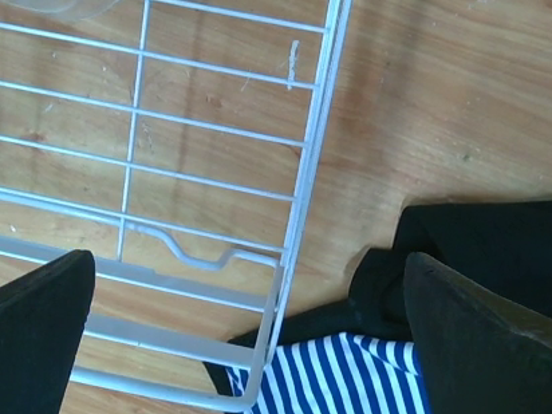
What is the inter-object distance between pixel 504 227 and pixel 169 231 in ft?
0.60

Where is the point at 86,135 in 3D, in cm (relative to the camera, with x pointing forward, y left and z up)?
(29.7, 10.9, 4.1)

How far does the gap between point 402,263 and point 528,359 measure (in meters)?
0.21

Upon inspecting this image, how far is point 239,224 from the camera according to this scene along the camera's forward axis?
1.000 ft

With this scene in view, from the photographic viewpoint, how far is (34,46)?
286mm

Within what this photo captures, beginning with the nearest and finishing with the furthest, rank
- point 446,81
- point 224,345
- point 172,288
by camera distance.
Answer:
1. point 224,345
2. point 172,288
3. point 446,81

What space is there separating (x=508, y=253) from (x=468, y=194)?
1.77 inches

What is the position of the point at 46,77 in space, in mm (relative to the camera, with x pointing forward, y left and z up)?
(290, 130, 73)

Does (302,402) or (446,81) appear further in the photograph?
(302,402)

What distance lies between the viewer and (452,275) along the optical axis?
0.405ft

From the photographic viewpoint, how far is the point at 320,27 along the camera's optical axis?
0.27 metres

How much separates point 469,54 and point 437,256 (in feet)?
0.35

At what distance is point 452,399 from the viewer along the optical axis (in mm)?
112

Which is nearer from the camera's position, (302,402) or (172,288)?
(172,288)

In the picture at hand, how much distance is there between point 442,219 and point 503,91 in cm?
7.5

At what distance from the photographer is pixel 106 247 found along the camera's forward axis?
0.31 meters

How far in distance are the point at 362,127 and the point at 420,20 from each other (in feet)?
0.20

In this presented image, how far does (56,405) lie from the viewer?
0.12m

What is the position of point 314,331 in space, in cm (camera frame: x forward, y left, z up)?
(29.7, -2.2, -7.0)

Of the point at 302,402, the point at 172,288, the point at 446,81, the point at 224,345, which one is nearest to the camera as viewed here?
the point at 224,345

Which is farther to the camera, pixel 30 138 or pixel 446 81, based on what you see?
pixel 30 138

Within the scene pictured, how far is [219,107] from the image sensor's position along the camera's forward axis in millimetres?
288

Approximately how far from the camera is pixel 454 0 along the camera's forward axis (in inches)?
10.47
